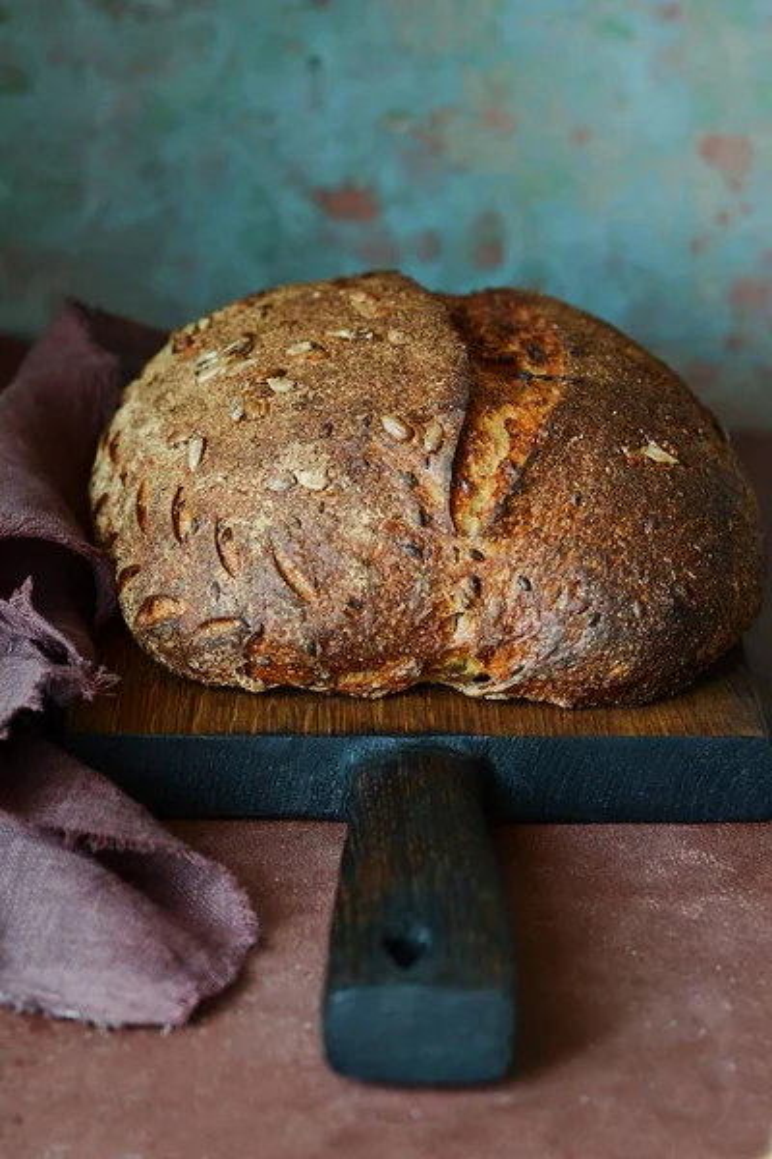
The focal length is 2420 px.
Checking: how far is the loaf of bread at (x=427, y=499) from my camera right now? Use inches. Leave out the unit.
31.4
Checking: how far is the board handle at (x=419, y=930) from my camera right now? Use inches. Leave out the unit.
27.8
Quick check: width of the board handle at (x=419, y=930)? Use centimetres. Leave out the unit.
5.2
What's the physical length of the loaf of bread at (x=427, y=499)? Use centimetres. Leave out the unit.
22.2
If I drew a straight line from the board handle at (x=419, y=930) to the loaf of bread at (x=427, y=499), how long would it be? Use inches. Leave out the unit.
6.2
